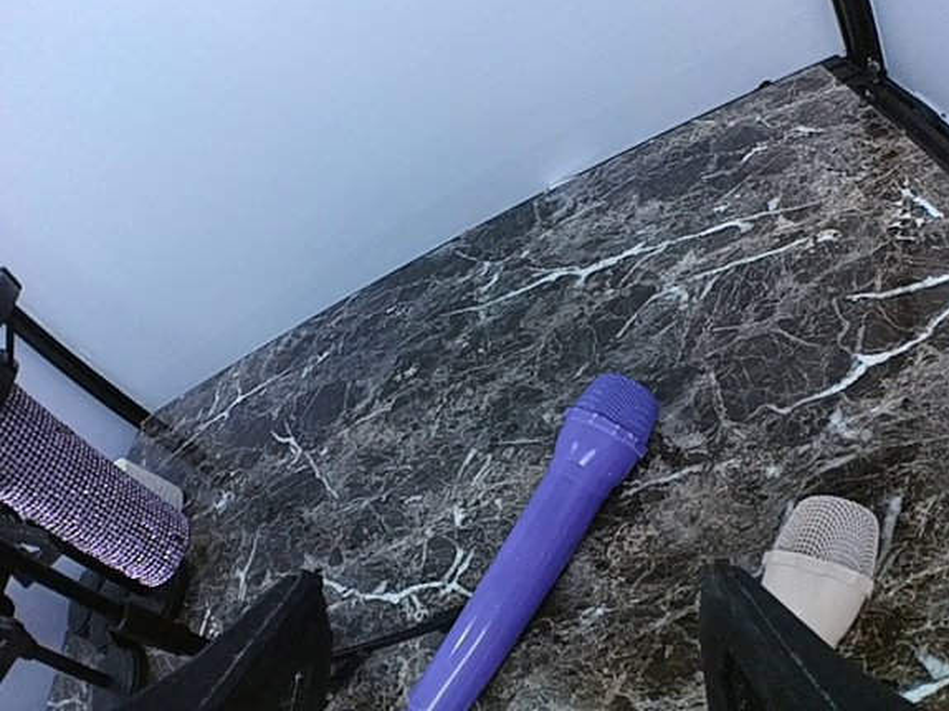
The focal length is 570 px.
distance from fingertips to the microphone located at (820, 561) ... 14.9 cm
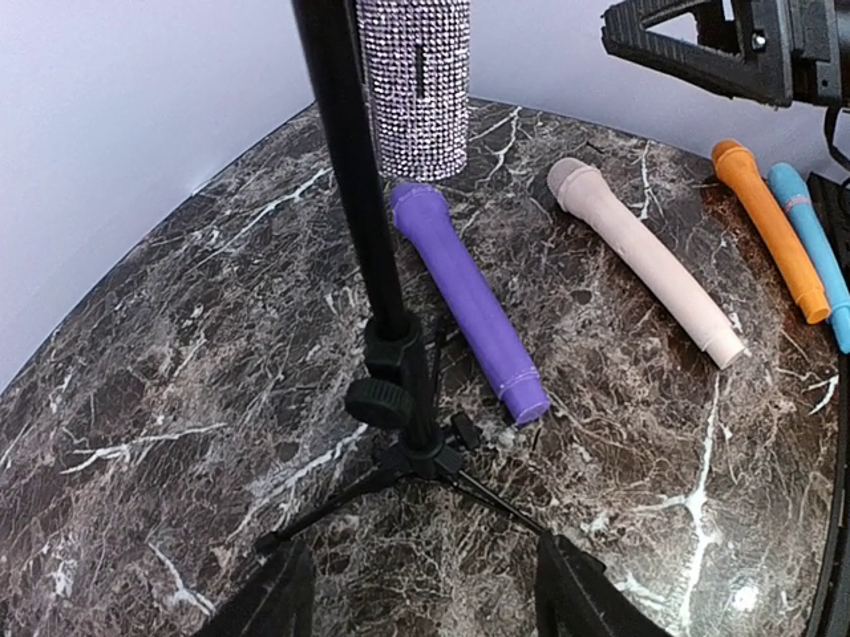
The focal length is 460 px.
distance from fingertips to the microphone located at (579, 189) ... 35.3 cm
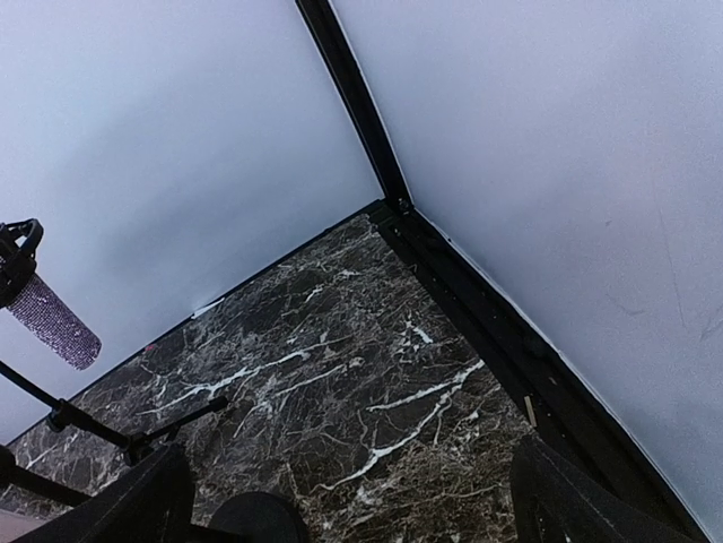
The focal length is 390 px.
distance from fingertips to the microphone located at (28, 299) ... 27.9 cm
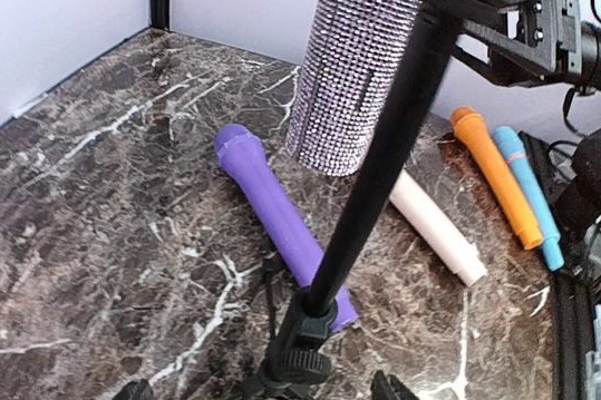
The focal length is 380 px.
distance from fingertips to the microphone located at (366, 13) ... 12.5 cm
